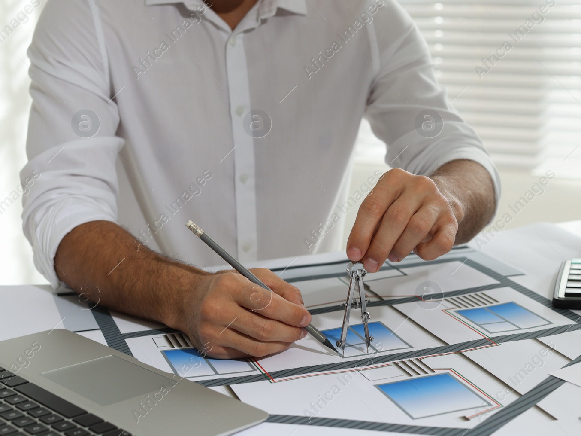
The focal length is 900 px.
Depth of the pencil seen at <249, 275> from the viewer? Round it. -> 95 centimeters.
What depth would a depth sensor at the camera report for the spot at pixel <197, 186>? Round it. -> 137 centimeters.
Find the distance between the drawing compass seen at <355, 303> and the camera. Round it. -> 100 centimeters.
